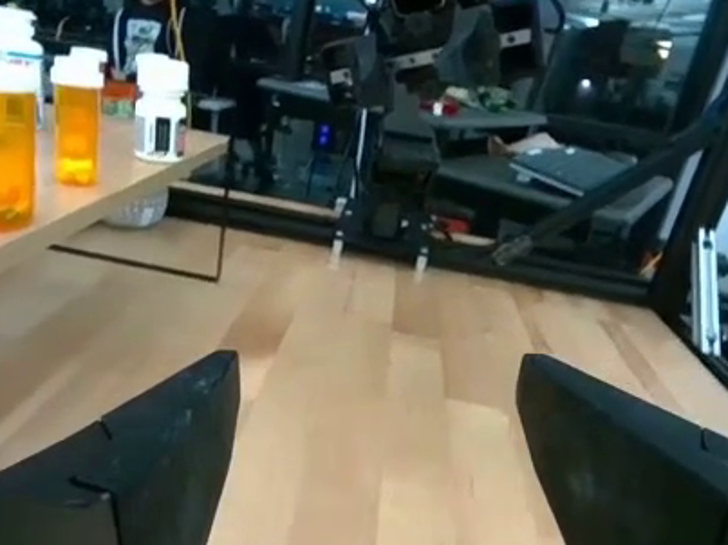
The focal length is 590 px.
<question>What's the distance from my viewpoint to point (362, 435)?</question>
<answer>407 millimeters.</answer>
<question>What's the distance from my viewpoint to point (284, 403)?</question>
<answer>424 millimeters.</answer>
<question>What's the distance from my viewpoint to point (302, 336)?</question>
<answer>523 millimeters.</answer>
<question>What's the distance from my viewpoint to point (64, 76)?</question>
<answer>302 millimeters.</answer>
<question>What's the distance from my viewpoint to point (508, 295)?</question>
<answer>713 millimeters.</answer>
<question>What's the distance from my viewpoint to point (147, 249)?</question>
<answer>637 millimeters.</answer>
